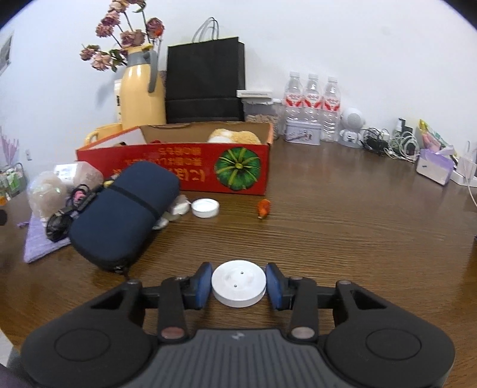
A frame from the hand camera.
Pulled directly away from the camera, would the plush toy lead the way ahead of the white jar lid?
yes
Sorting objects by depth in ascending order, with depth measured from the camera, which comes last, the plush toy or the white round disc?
the plush toy
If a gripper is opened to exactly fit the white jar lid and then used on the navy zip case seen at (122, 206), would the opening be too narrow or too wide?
too narrow
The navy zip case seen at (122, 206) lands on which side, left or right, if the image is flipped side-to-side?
right
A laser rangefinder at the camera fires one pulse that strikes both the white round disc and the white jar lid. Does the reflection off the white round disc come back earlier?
yes
